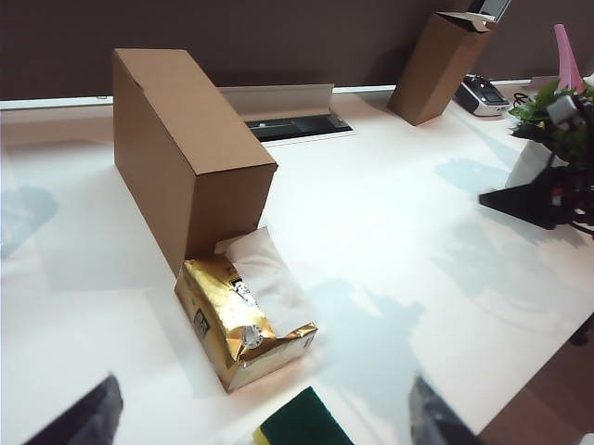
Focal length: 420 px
How far back from the lens is the spot at pixel (266, 314), in centimetres? A rough figure will do. Tell me briefly.

It's 43 cm away.

What's the camera depth reading for the spot at pixel (252, 237), in centimetres? A rough figure will do. Tell me briefly.

49 cm, roughly.

Depth estimate for the spot at pixel (396, 349), please. Answer in centimetres. A rough figure will do. Tell me briefly.

I'd say 54 cm.

What's the depth of the spot at pixel (458, 334) in this frame, in centimetres? A rough figure will do. Tell me briefly.

Close to 59 cm.

What's the depth of the spot at pixel (509, 101) in this frame, in centimetres? A rough figure will do. Tell me briefly.

Roughly 146 cm.

